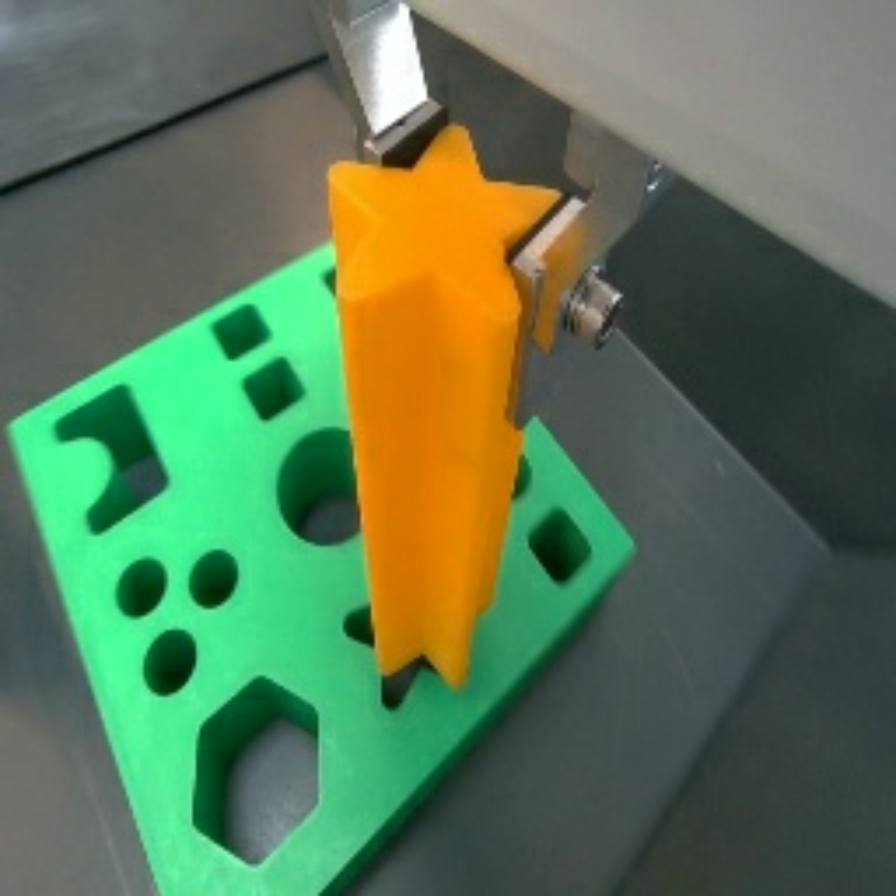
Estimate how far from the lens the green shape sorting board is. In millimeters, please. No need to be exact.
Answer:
264 mm
